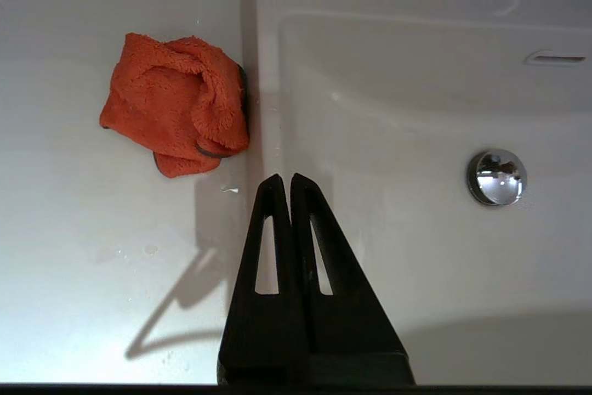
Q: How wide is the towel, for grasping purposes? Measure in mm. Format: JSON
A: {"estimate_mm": 113}
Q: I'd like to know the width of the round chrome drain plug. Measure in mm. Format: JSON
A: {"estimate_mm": 72}
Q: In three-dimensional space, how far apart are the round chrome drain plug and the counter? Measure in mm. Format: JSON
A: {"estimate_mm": 450}
